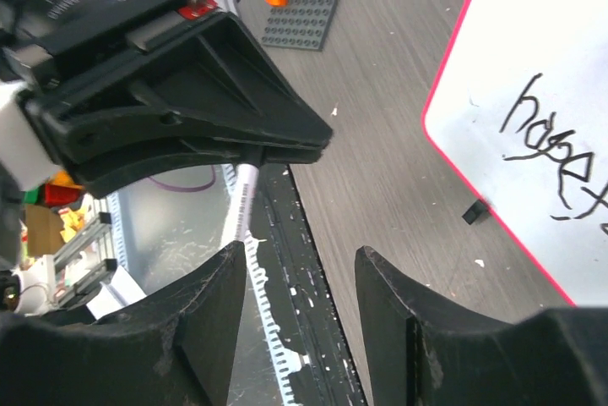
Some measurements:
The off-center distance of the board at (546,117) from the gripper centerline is nineteen centimetres right.
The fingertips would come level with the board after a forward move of fifteen centimetres.
